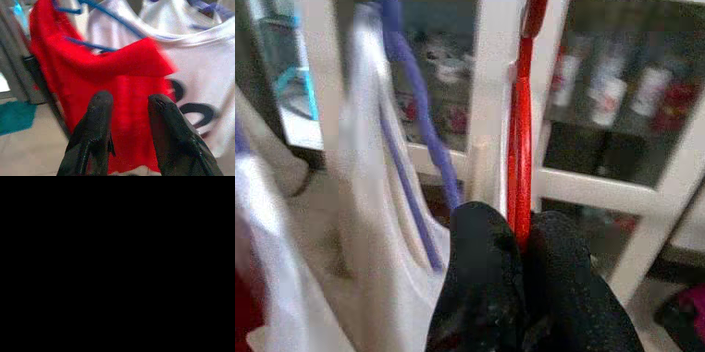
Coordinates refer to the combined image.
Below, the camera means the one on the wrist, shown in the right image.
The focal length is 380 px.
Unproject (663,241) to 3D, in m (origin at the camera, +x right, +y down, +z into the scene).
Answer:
(0.394, 0.133, 0.746)

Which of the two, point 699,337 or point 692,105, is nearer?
point 692,105

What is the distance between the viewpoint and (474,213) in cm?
8.6

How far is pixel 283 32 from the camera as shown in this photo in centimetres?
106.9

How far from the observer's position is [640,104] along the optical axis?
65.3 centimetres

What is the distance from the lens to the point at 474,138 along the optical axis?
71.6cm

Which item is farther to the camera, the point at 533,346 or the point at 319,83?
the point at 319,83

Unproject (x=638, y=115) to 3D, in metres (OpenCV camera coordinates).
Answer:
(0.299, -0.109, 0.662)

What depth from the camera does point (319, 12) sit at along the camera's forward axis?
60.9cm

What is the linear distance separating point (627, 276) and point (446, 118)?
1.713 feet

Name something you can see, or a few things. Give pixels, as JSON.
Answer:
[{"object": "red hanger", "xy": [520, 111]}]

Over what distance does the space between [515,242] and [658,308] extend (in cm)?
109.1

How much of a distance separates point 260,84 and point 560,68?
2.673ft

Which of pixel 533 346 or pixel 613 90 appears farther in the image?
pixel 613 90

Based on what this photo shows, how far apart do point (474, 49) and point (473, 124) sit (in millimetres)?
138

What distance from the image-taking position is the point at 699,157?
0.629 m

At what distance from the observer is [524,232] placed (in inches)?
3.36

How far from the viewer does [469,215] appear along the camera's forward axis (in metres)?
0.085
